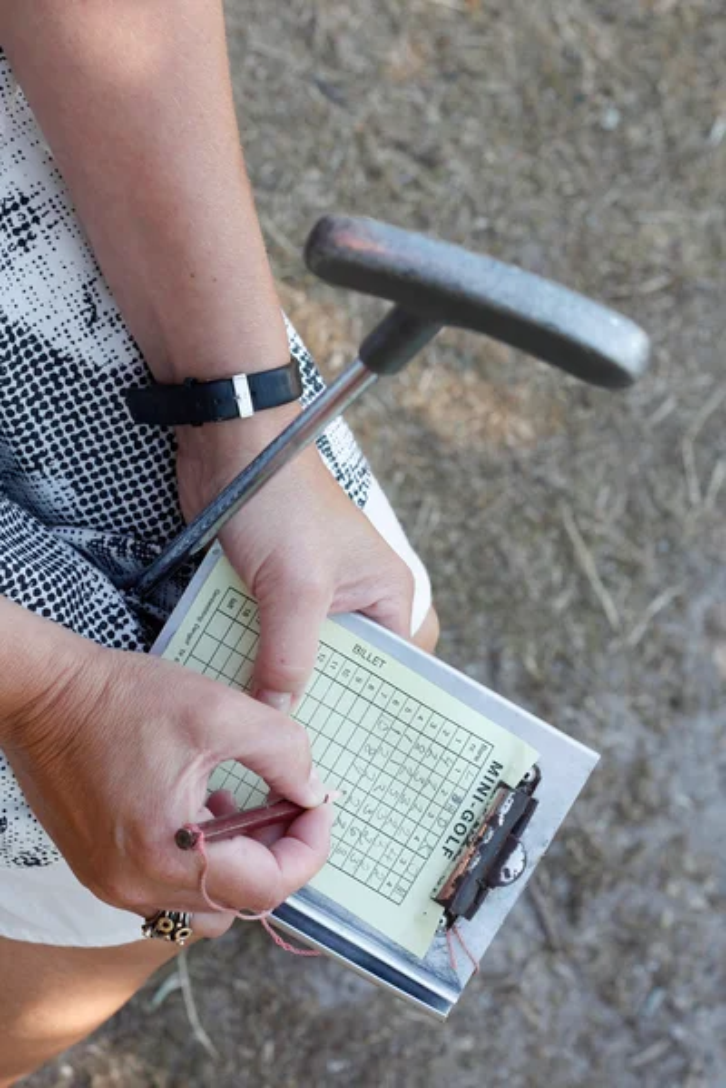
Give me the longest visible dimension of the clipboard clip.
roughly 0.073m

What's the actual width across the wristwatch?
roughly 0.016m

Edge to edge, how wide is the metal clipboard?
roughly 0.141m

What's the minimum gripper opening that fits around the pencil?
roughly 0.008m

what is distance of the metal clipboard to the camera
roughly 0.706m

